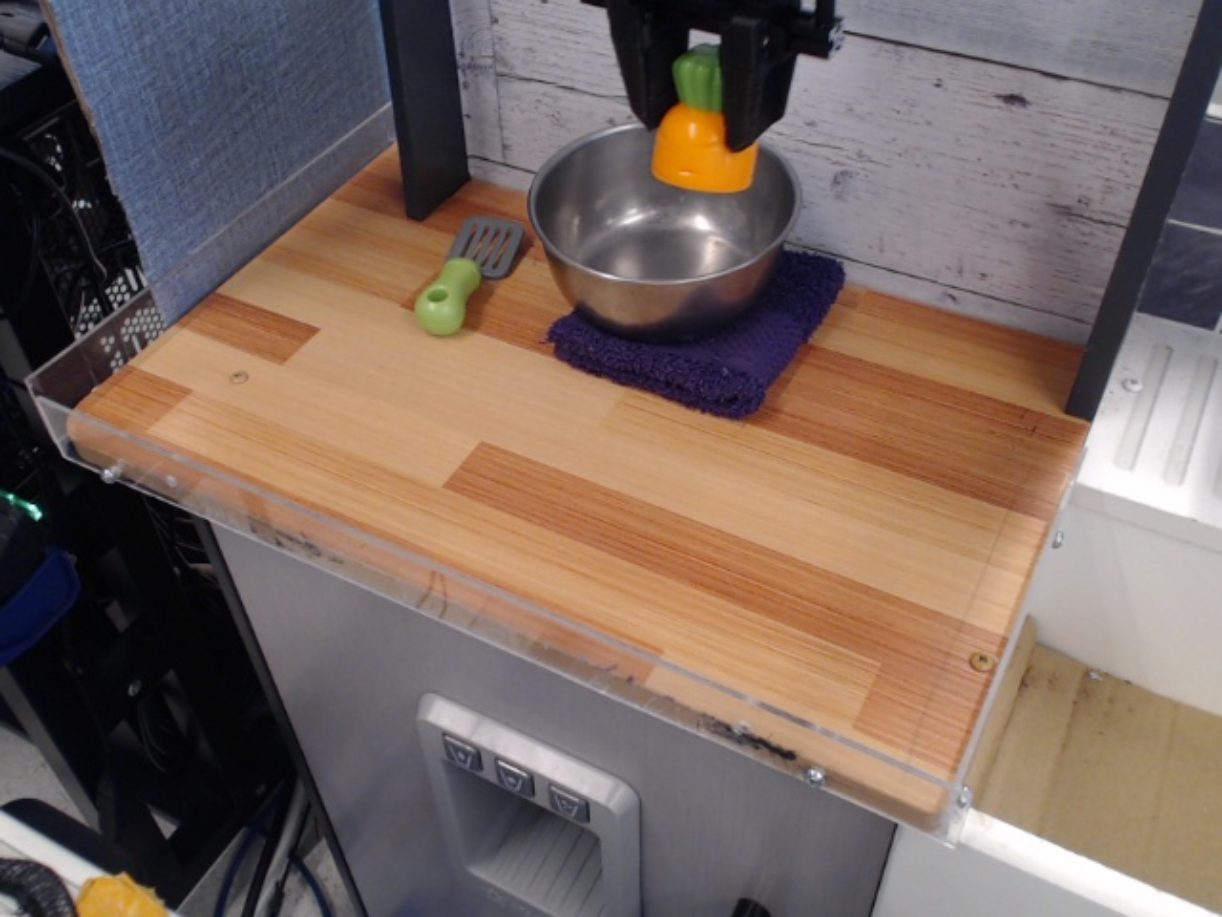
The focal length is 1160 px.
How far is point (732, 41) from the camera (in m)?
0.386
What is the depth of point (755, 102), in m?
0.398
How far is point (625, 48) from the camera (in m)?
0.417
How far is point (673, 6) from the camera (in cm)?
40.4
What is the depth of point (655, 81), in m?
0.430
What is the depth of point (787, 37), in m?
0.383
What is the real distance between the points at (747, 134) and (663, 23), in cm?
5.0
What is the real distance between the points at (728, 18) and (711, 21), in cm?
0.8
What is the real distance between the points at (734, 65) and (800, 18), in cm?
2.6
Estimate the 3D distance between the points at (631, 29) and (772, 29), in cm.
5.4
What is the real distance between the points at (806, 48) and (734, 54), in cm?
2.4
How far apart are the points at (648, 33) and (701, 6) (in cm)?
2.6
